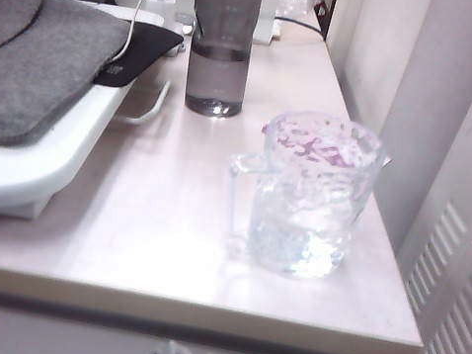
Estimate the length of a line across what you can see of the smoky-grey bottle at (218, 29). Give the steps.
Physical span ≈ 6.2 cm
Edge pixels: (195, 27), (252, 33)
Span in pixels = √((252 - 195)² + (33 - 27)²) = 57 px
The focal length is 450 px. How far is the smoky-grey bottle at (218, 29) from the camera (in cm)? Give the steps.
Distance from the camera = focal length × physical span / span in pixels = 450 × 6.2 / 57 = 48.9 cm
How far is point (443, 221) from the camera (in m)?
0.489
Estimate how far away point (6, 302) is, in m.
0.330
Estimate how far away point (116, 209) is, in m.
0.364
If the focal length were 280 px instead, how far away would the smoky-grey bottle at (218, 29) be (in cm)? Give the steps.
Distance from the camera = focal length × physical span / span in pixels = 280 × 6.2 / 57 = 30.5 cm
